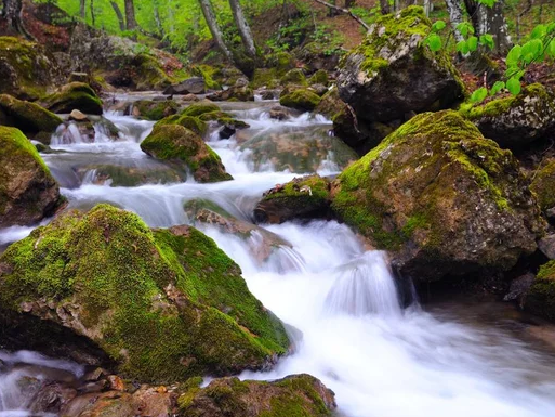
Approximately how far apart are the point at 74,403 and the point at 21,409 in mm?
344

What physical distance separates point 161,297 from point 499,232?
3671 mm

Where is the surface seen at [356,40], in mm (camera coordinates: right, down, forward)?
(4366, -9254, 24775)

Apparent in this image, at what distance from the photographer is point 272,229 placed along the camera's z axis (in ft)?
21.7

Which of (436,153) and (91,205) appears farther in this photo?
(91,205)

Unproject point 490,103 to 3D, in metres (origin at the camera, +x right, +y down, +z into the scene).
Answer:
(3.79, -1.86, 7.90)

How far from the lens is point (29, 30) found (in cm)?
2298

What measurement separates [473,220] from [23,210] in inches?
221

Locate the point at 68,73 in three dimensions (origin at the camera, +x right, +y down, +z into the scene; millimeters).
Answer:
(-8176, -5303, 17977)

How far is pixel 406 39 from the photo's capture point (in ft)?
27.6

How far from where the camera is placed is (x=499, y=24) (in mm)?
13632

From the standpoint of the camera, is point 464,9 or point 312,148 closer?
point 312,148

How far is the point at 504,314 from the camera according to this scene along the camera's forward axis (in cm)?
482

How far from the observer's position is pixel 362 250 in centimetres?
579

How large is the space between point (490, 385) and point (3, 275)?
401 centimetres

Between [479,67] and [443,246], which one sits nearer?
[443,246]

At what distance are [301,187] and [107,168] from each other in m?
3.75

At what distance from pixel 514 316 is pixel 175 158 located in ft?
20.5

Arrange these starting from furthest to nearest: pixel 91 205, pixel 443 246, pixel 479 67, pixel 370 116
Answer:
pixel 479 67 → pixel 370 116 → pixel 91 205 → pixel 443 246

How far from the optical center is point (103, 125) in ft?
37.8

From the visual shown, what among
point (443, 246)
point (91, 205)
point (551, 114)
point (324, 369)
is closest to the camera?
point (324, 369)

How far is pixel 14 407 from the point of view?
297cm

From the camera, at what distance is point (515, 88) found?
2.29m
